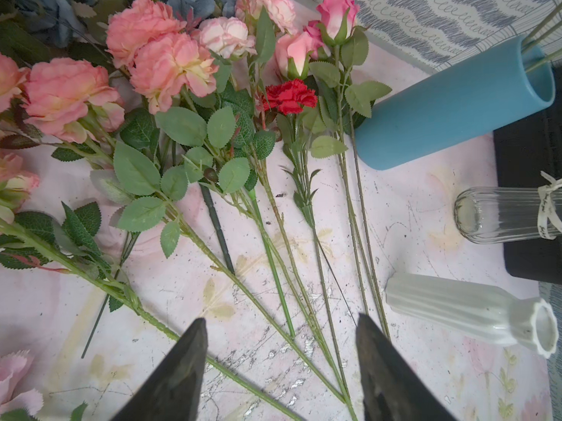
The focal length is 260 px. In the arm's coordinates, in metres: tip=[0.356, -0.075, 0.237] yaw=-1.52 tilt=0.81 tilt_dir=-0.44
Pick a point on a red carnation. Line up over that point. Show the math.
Red carnation: at (290, 96)
Where the gripper would land: (195, 275)
Gap right in the picture ≈ 0.086 m
Gap up in the picture ≈ 0.195 m
Picture right, in the arm's axes = (cos(yaw), sin(yaw)) = (cos(-1.52), sin(-1.52)) = (0.051, -0.999)
Picture up, in the arm's axes = (-sin(yaw), cos(yaw)) = (0.999, 0.051)
Move = gap right × picture right + gap up × picture up = 0.086 × (0.051, -0.999) + 0.195 × (0.999, 0.051) = (0.199, -0.076) m
Target = tip + move = (0.356, -0.075) + (0.199, -0.076) = (0.555, -0.151) m
Distance to move = √(0.199² + (-0.076)²) = 0.213 m
Already lined up (within 0.02 m)? 0.213 ≥ 0.02, so no
